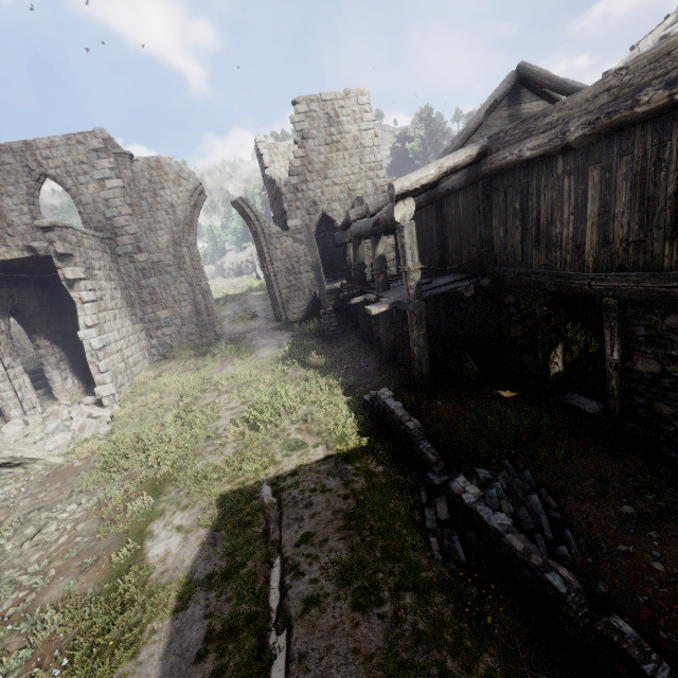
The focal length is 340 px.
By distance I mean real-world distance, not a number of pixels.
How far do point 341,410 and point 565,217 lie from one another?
619 centimetres

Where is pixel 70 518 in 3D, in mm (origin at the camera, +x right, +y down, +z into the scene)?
(-5366, 3588, 6773)

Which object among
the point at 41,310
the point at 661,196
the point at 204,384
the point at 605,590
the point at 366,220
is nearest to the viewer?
the point at 605,590

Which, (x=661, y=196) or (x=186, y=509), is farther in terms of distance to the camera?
(x=186, y=509)

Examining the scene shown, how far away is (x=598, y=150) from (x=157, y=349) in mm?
18042

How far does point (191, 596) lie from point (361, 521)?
8.20 feet

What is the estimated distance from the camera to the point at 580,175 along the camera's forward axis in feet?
18.7

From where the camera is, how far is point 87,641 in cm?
431

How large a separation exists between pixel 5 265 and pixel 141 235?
17.7 feet

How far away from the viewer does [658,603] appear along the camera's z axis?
3525 mm

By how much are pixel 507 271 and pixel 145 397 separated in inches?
493

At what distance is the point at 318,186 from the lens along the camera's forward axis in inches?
720

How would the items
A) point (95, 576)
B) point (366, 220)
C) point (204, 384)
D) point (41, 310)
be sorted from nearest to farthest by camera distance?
point (95, 576)
point (366, 220)
point (204, 384)
point (41, 310)

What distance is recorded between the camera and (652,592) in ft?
11.9

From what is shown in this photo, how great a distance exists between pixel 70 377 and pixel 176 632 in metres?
15.3

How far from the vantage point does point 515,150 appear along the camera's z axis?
6754 mm

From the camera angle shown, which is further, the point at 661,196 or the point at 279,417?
the point at 279,417

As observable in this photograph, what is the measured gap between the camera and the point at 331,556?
4.69 metres

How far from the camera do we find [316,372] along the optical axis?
441 inches

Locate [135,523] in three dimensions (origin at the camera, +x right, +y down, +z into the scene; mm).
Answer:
(-3769, 3417, 6266)

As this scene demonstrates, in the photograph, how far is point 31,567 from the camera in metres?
5.77

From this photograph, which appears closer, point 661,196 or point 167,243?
point 661,196

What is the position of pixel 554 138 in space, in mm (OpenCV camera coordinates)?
(3749, -3491, 5895)
